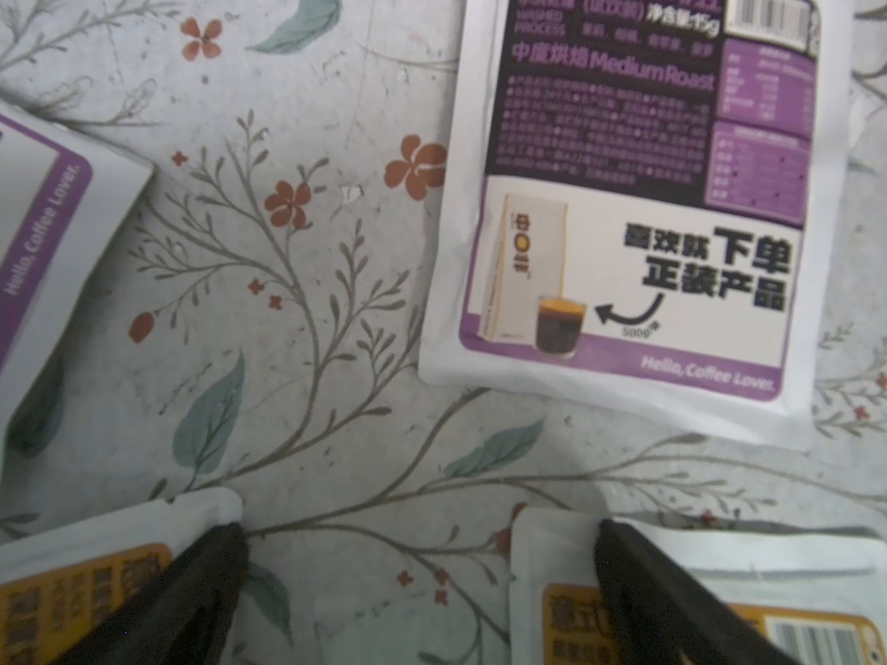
> Under 70 millimeters from my fingertips to the purple label at 769,77? (yes/no)
No.
